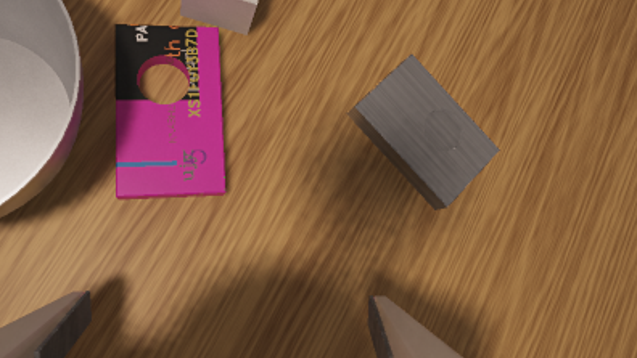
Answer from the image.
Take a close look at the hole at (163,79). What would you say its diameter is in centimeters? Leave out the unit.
2.2

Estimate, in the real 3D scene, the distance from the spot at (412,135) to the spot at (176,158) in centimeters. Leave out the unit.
10.9

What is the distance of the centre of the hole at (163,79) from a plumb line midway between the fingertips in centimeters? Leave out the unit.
9.7

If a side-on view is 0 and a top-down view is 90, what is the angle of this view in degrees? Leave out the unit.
72

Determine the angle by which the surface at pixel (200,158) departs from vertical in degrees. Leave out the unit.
90

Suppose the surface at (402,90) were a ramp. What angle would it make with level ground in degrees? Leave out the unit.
0

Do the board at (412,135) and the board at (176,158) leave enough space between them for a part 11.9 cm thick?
No.

